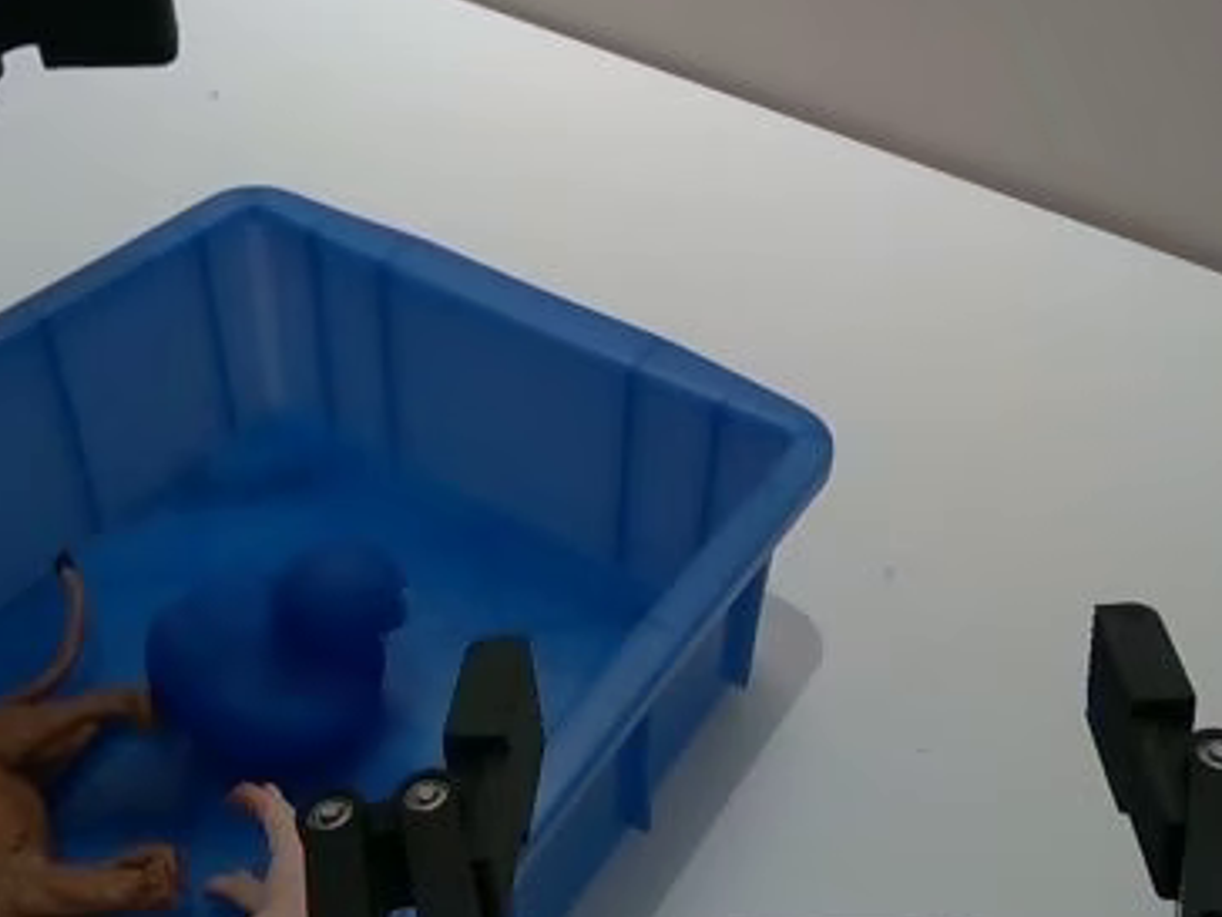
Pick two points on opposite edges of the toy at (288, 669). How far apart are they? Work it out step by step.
True size ≈ 4.5 cm
Edges: (259, 581), (319, 763)
Size in the image = √((319 − 259)² + (763 − 581)²) = 192 px
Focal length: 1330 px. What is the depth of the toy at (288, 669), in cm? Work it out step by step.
Distance from the camera = focal length × true size ÷ size in the image = 1330 × 4.5 ÷ 192 = 31.2 cm
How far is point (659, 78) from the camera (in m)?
0.586
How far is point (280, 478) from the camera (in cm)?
35.8
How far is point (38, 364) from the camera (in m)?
0.299
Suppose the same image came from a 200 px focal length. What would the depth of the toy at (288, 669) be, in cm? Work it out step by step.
Distance from the camera = focal length × true size ÷ size in the image = 200 × 4.5 ÷ 192 = 4.7 cm
